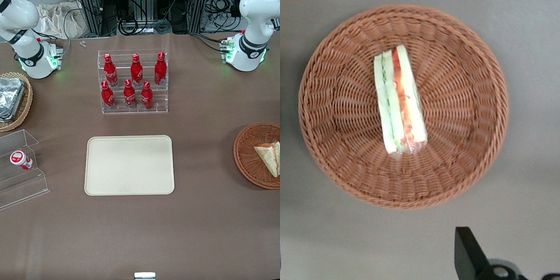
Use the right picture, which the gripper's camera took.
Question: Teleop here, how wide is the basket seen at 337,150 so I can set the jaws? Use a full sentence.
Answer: The basket seen at 337,150 is approximately 29.3 centimeters in width.

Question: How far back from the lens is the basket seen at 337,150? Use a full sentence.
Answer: From the lens, the basket seen at 337,150 is about 47.1 centimeters away.

